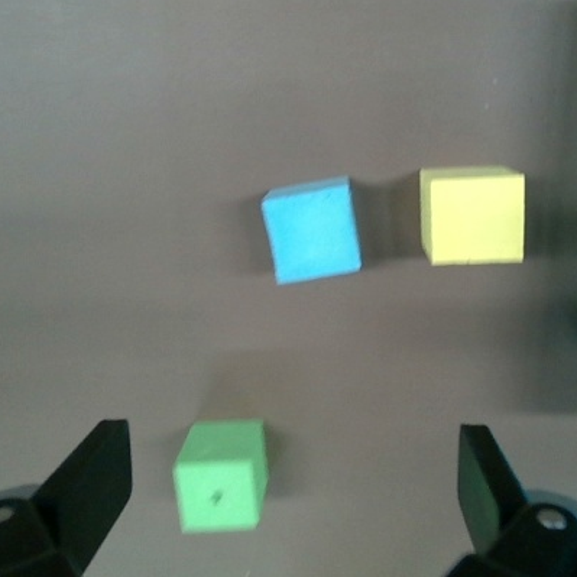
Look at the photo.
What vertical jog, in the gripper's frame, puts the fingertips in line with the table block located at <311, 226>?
0.037 meters up
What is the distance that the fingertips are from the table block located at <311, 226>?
approx 0.235 meters
